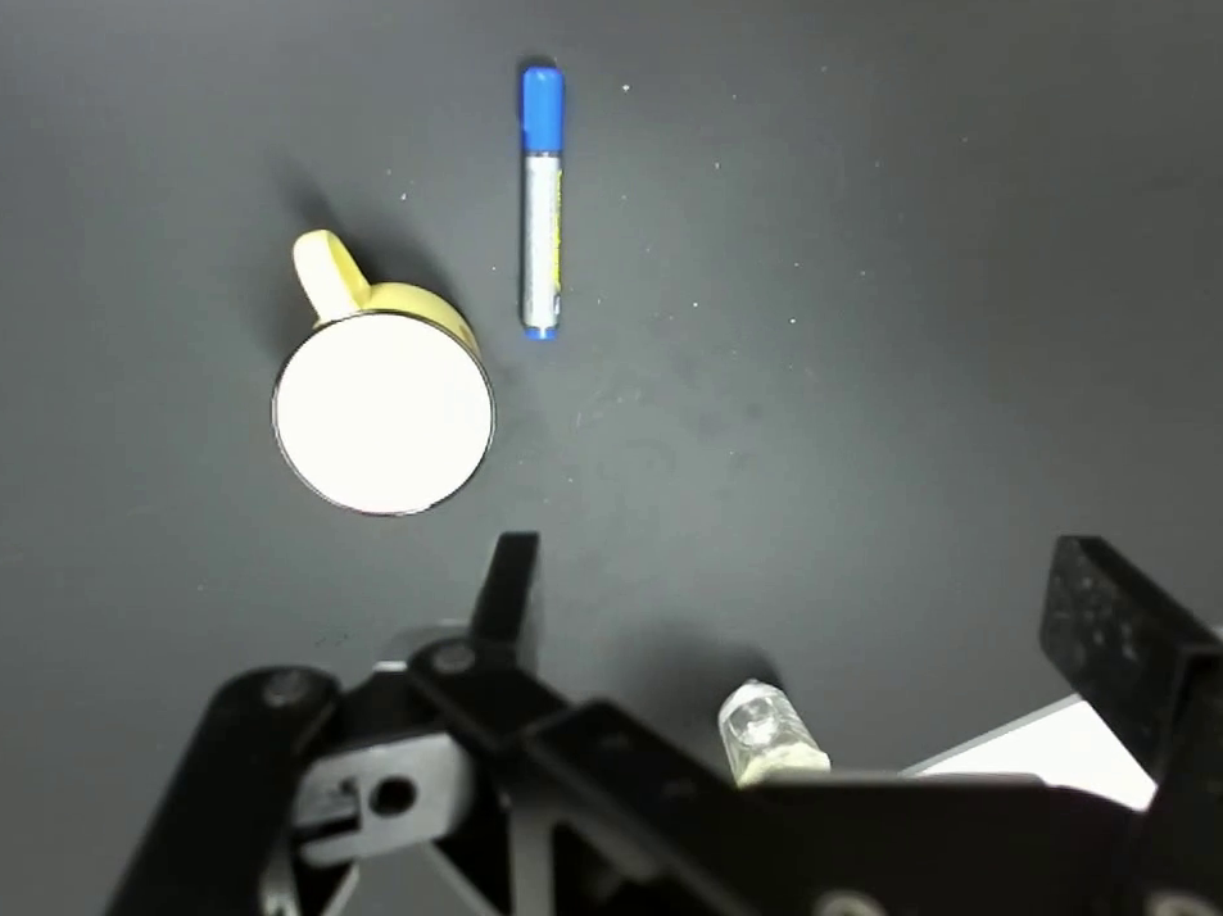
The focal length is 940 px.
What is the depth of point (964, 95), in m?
0.488
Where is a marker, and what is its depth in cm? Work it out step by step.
Pixel: (542, 80)
Edges: (538, 339), (543, 67)
Span in the image = sqrt((543 - 538)**2 + (339 - 67)**2) = 272 px
Physical span ~ 12.9 cm
Distance from the camera = focal length * physical span / span in the image = 940 * 12.9 / 272 = 44.6 cm
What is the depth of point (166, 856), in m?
0.084
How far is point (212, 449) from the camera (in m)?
0.492
